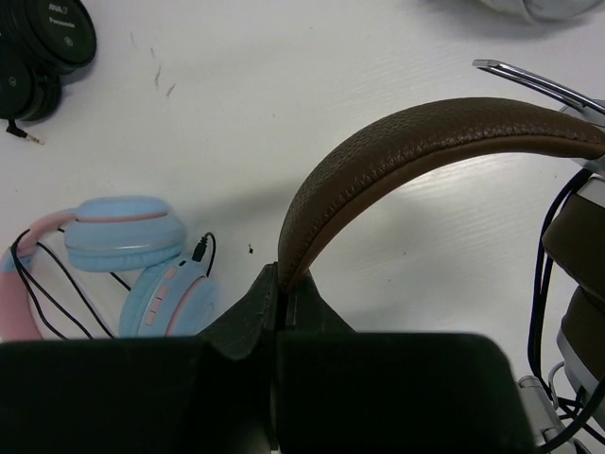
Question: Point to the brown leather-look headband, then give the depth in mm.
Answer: (425, 132), 98 mm

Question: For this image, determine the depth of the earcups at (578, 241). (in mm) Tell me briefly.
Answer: Maybe 126 mm.

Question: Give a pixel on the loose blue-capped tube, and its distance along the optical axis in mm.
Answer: I can't tell, because I don't see any loose blue-capped tube.

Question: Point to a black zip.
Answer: I can't spot any black zip.

